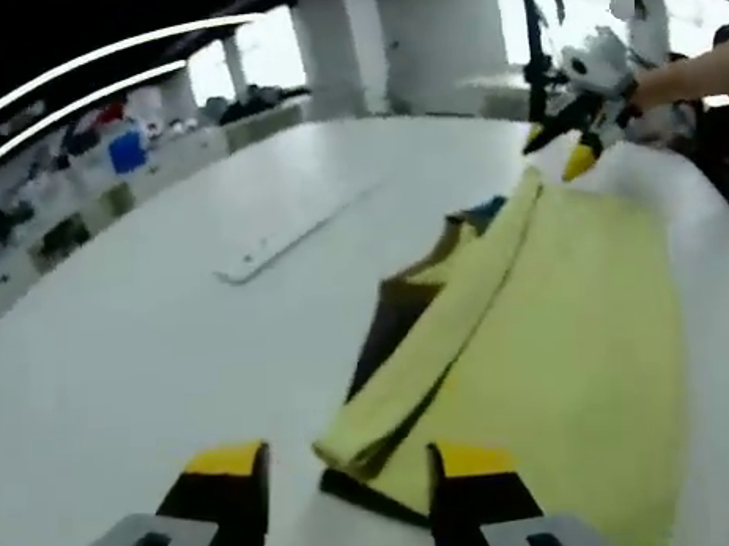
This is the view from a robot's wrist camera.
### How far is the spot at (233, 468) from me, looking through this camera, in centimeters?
7.8 cm.

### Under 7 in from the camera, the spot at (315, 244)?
No.

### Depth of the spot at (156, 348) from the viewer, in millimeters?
234 mm.

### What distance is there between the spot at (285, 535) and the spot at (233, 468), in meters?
0.071 m.

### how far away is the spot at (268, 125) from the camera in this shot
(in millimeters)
2323 mm.

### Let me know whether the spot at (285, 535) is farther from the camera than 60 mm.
Yes.

